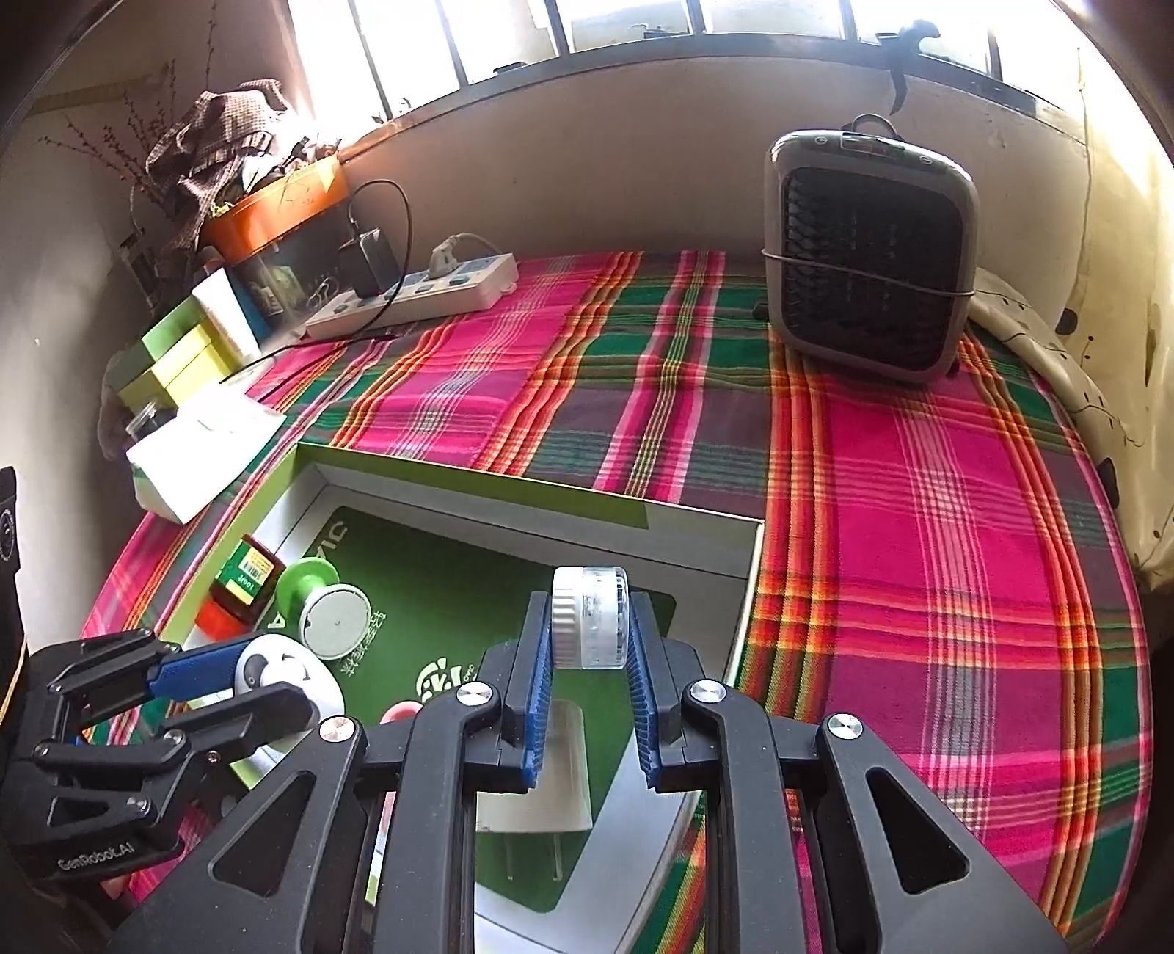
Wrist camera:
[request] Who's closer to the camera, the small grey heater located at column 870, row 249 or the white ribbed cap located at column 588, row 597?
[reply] the white ribbed cap
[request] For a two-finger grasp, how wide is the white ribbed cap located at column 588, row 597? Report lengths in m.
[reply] 0.02m
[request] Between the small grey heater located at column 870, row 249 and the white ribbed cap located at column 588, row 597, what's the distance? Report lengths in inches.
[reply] 8in
